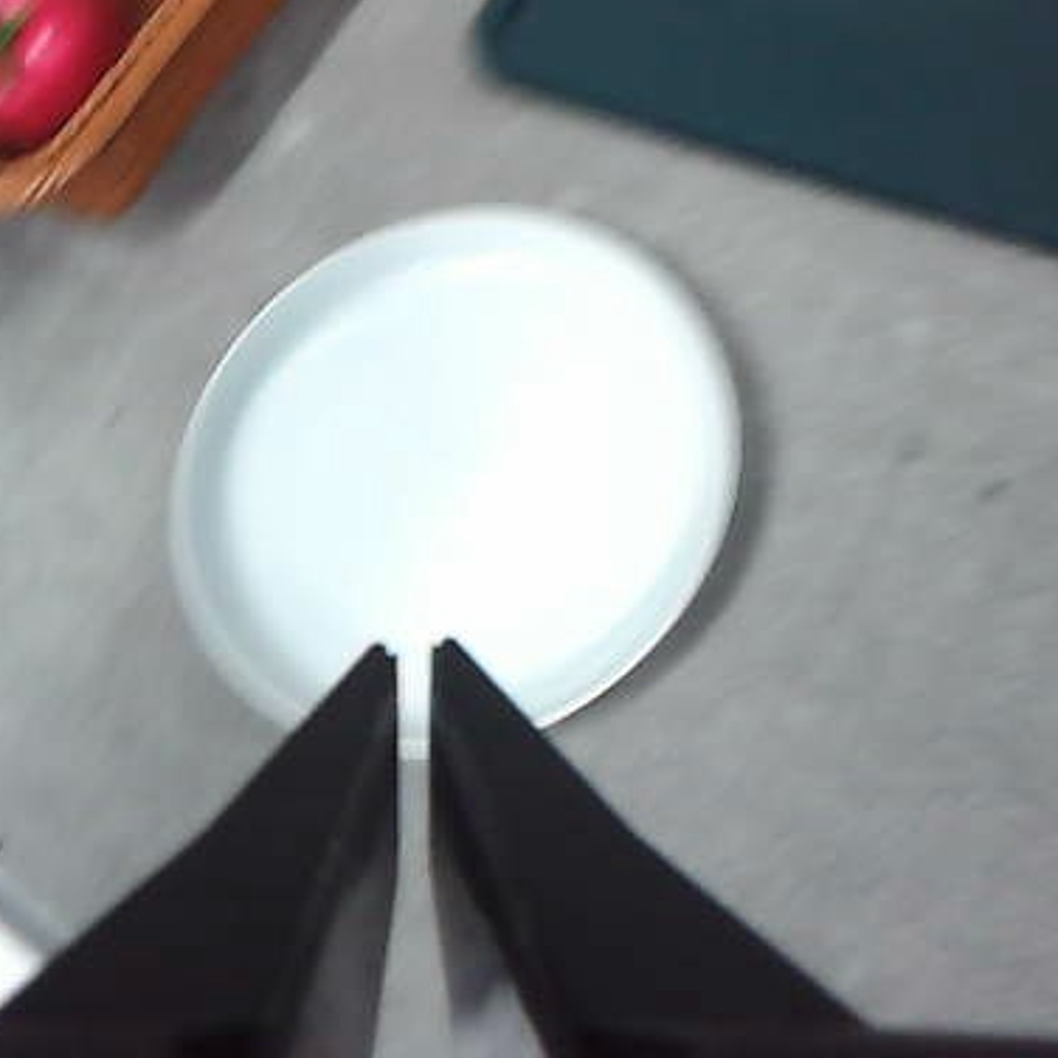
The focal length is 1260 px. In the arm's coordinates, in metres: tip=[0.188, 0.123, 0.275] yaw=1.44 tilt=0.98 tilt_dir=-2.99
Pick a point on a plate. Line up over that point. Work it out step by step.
Plate: at (471, 437)
Where the gripper would land: (774, 989)
Gap right in the image ≈ -0.072 m
Gap up in the image ≈ 0.165 m
Image right, in the arm's axes = (cos(yaw), sin(yaw)) = (cos(1.44), sin(1.44)) = (0.130, 0.991)
Image up, in the arm's axes = (-sin(yaw), cos(yaw)) = (-0.991, 0.130)
Move = gap right * image right + gap up * image up = -0.072 * (0.130, 0.991) + 0.165 * (-0.991, 0.130) = (-0.173, -0.050) m
New position = tip + move = (0.188, 0.123) + (-0.173, -0.050) = (0.015, 0.073) m
Length of the move = sqrt((-0.173)^2 + (-0.050)^2) = 0.180 m
Already lined up (within 0.02 m)? 0.180 >= 0.02, so no
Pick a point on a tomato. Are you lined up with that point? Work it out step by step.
Tomato: at (26, 23)
Where the gripper would land: (774, 989)
Gap right in the image ≈ -0.229 m
Gap up in the image ≈ 0.343 m
Image right, in the arm's axes = (cos(yaw), sin(yaw)) = (cos(1.44), sin(1.44)) = (0.130, 0.991)
Image up, in the arm's axes = (-sin(yaw), cos(yaw)) = (-0.991, 0.130)
Move = gap right * image right + gap up * image up = -0.229 * (0.130, 0.991) + 0.343 * (-0.991, 0.130) = (-0.370, -0.182) m
New position = tip + move = (0.188, 0.123) + (-0.370, -0.182) = (-0.182, -0.059) m
Length of the move = sqrt((-0.370)^2 + (-0.182)^2) = 0.412 m
Lined up (within 0.02 m)? 0.412 >= 0.02, so no
